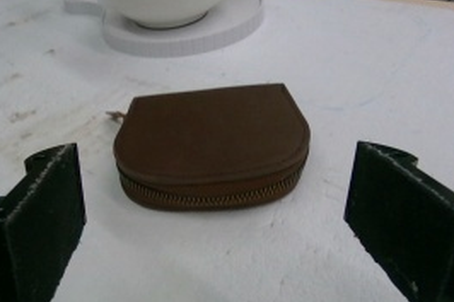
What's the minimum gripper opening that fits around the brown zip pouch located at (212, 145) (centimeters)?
The brown zip pouch located at (212, 145): about 10 cm.
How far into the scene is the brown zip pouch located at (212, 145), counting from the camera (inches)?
8 in or so.
